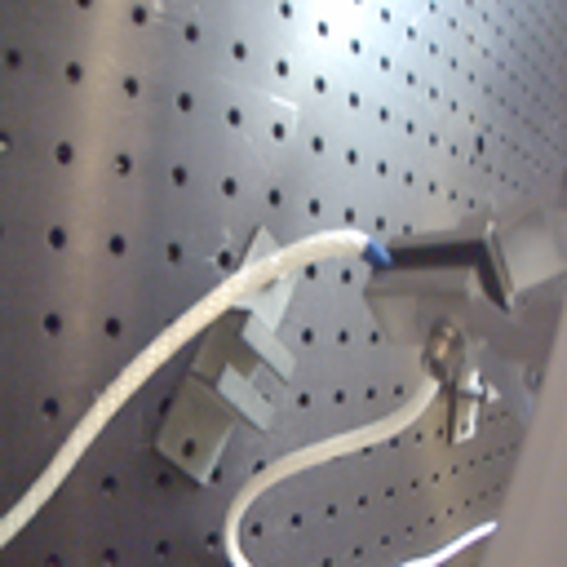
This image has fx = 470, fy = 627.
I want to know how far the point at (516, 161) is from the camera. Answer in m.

0.371 m.

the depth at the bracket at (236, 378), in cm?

17.7 cm.

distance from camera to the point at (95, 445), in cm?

17.0 cm.

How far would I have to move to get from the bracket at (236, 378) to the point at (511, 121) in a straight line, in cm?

31.6 cm.

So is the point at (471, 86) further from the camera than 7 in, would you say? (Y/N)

Y.

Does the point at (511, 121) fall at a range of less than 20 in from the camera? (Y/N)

Y.

